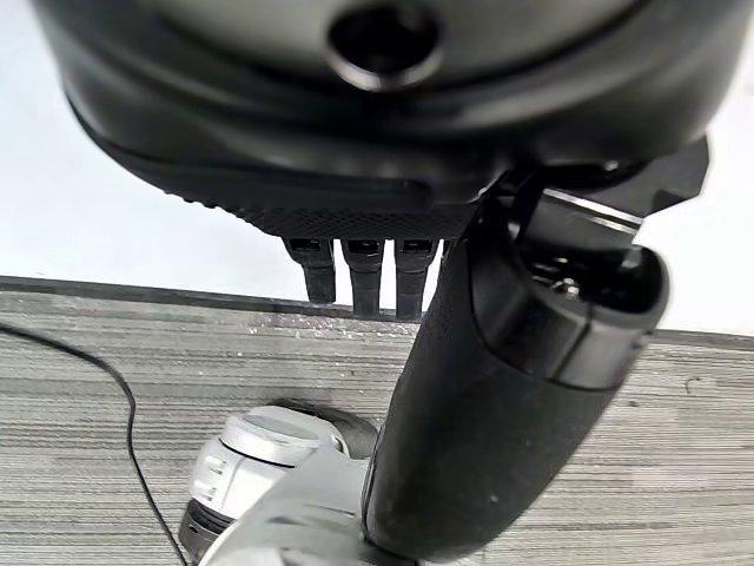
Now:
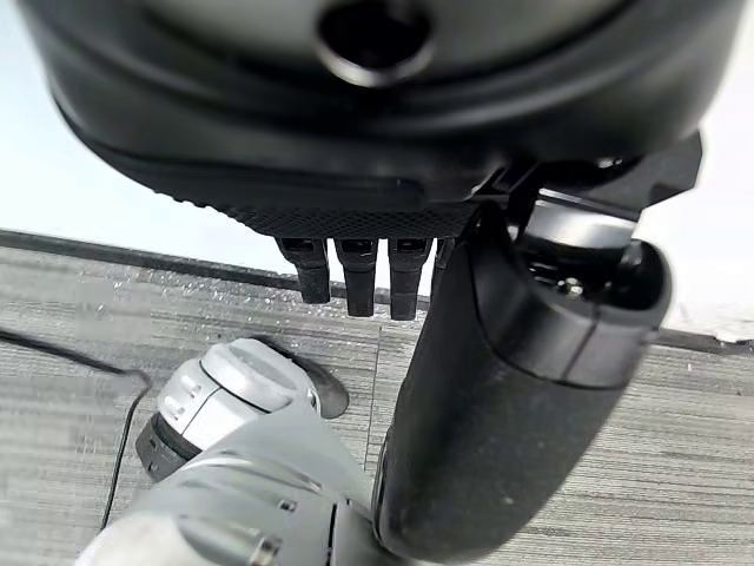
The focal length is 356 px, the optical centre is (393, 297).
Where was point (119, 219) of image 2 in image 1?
[264, 274]
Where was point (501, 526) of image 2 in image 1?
on the gripper
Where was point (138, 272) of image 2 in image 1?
[269, 318]
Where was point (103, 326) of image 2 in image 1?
[243, 372]
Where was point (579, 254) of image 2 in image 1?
on the gripper
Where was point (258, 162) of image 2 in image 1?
on the gripper
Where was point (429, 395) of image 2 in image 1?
on the gripper
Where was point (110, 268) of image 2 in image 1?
[241, 315]
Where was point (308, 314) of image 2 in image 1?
hidden
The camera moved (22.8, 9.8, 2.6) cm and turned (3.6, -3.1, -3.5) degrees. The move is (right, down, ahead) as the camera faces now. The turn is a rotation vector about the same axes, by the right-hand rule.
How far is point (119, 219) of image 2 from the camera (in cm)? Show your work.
Match in image 1: (264, 274)
Lens distortion: small
Without the rotation = (264, 274) rotated by (-3.6, 3.1, 3.5) degrees = (287, 290)
Disparity in x = 287 - 119 = 168 px
Pixels from centre = 287 - 393 = -106 px
Depth = (focal length * move right - pixels from centre * move ahead) / disparity = (356 * 22.8 - (-106) * 2.6) / 168 = (8116.8 - (-275.6)) / 168 = 8392.4 / 168 = 50.0 cm
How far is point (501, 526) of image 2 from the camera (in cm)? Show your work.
Match in image 1: it moves with the camera, so can't triangulate
Depth by eye: about 8.0 cm
